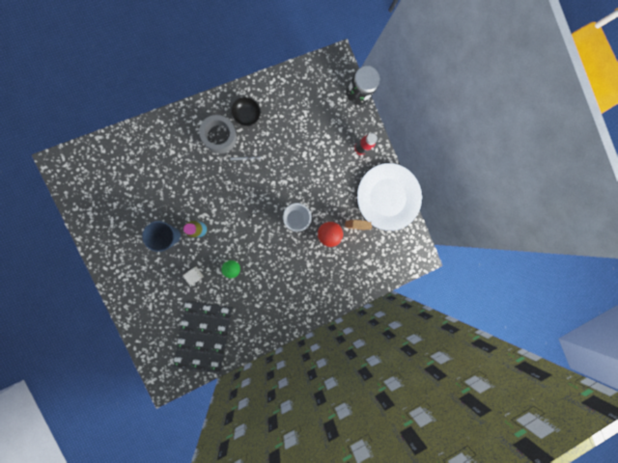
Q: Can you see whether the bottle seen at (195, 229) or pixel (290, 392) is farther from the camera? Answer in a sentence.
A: It would be pixel (290, 392).
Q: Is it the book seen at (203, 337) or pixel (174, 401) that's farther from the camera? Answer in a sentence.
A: Pixel (174, 401) is deeper.
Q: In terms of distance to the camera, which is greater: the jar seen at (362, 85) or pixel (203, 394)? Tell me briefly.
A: Pixel (203, 394).
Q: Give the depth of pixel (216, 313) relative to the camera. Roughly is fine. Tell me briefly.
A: Looks like 0.99 m.
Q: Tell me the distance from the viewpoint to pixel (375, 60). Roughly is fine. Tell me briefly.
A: Approximately 1.27 m.
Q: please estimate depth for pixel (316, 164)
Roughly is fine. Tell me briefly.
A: 1.05 m.
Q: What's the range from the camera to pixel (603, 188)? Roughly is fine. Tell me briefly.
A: Approximately 0.67 m.
